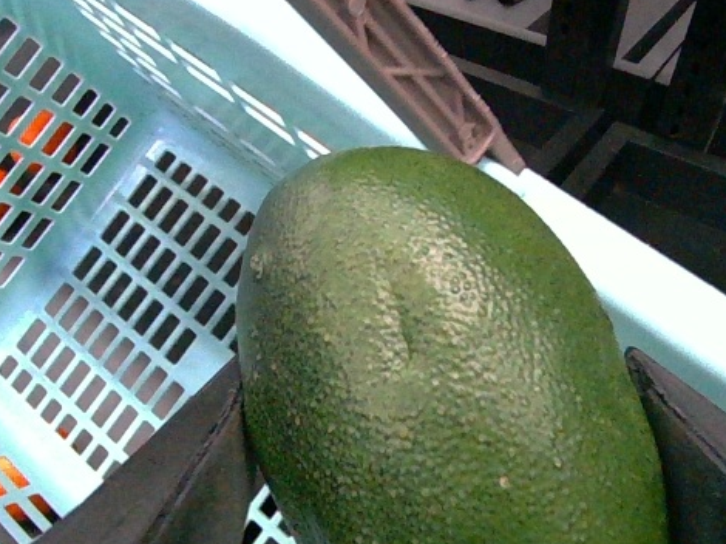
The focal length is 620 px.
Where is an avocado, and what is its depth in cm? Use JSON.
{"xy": [439, 326], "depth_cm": 7.1}
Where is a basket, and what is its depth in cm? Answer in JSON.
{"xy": [686, 342], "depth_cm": 13.7}
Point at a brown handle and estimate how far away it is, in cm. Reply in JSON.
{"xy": [346, 17], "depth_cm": 13.0}
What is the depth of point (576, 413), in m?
0.070
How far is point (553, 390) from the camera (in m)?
0.070
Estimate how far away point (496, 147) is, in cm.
15.0
